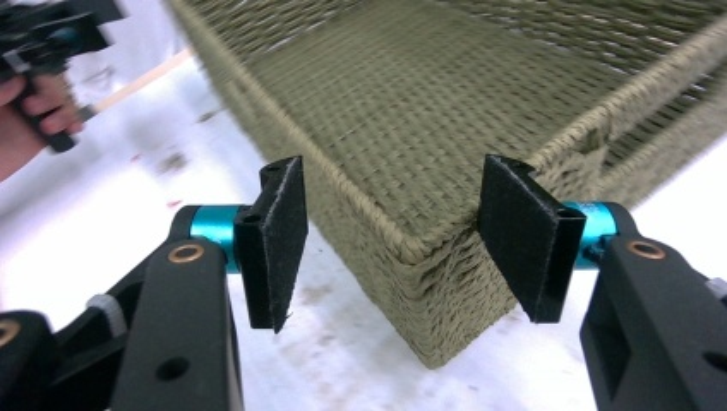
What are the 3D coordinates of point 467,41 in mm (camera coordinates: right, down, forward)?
(100, -157, 358)

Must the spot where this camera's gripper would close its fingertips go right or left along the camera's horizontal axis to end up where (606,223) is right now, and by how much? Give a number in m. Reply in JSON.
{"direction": "right", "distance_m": 0.045}

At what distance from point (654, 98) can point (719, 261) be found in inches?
4.57

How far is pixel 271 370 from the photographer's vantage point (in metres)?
0.211

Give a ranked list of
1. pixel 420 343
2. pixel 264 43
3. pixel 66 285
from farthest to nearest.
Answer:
pixel 264 43, pixel 66 285, pixel 420 343

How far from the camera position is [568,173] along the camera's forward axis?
136mm

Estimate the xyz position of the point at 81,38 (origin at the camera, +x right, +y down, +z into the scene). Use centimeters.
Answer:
(-20.7, -12.3, 27.2)

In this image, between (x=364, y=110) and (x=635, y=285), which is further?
(x=364, y=110)

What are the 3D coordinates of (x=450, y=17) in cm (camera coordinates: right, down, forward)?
(9.2, -19.7, 39.1)

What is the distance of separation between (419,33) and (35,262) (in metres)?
0.410

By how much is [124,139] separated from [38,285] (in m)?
0.167

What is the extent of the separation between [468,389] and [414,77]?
26.0 centimetres

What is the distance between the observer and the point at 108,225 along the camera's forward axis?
31.8 centimetres

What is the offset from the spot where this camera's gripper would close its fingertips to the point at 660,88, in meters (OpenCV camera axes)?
(0.105, -0.051, 0.029)

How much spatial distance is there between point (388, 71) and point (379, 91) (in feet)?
0.102

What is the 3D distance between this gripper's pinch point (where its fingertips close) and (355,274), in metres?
0.114

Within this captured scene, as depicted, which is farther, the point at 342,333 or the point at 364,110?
the point at 364,110

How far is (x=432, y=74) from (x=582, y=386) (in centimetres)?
26.5

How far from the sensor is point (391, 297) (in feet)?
0.534

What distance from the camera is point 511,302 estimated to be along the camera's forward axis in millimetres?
193

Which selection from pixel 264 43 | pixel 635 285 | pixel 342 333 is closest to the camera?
pixel 635 285

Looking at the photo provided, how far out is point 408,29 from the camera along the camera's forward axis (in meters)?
0.391

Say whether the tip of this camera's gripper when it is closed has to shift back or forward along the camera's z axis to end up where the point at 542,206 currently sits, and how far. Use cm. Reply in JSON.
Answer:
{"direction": "back", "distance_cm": 3.5}

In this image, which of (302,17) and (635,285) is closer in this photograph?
(635,285)

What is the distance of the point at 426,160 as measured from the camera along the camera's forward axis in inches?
10.94

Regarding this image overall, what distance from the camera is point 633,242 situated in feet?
0.241

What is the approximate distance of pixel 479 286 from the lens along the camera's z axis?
156mm
